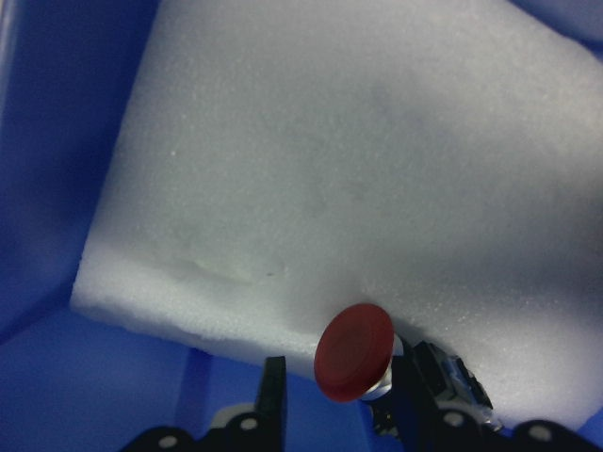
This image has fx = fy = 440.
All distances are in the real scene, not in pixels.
The Euclidean distance from point (247, 27) to point (419, 88) measures 68 millimeters.
The Euclidean distance from point (190, 279) to point (149, 113) measures 73 millimeters.
The Euclidean distance from point (231, 217) to point (103, 282) measures 66 millimeters.
Seen from the camera, point (190, 279) lies at a depth of 194 millimeters.
